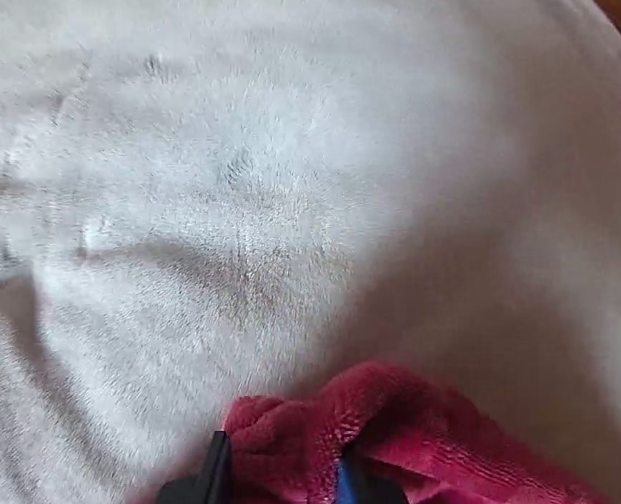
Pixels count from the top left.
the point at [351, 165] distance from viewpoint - 0.173 meters.
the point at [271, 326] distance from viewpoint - 0.155 meters.
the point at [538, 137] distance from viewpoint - 0.212 meters.
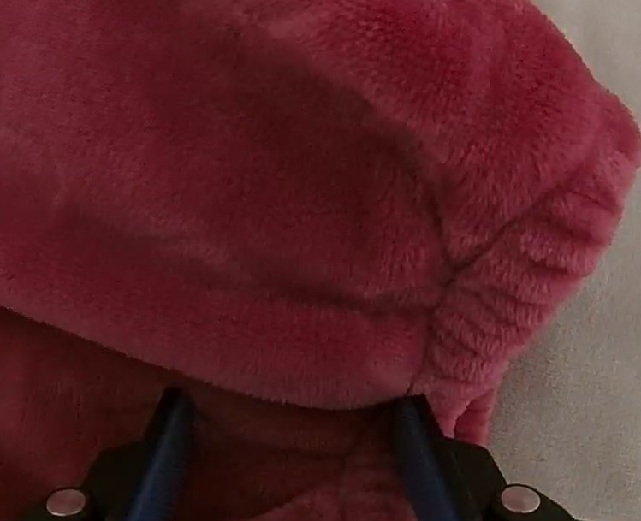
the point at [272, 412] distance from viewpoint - 0.116 meters.
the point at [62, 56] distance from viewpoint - 0.090 meters.
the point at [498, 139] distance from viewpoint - 0.091 meters.
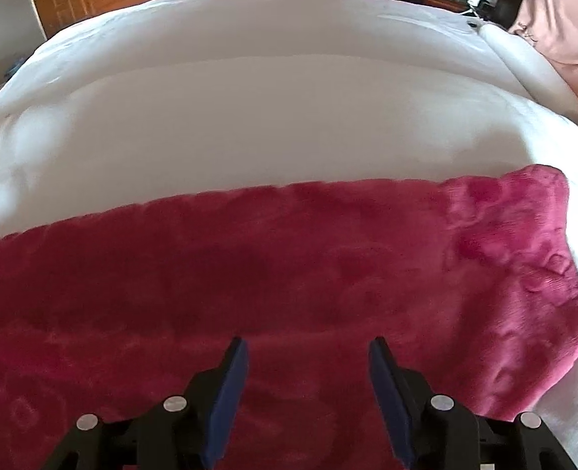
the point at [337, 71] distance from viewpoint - 0.282 meters.
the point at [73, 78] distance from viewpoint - 0.575 meters.
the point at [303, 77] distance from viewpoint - 0.274 meters.
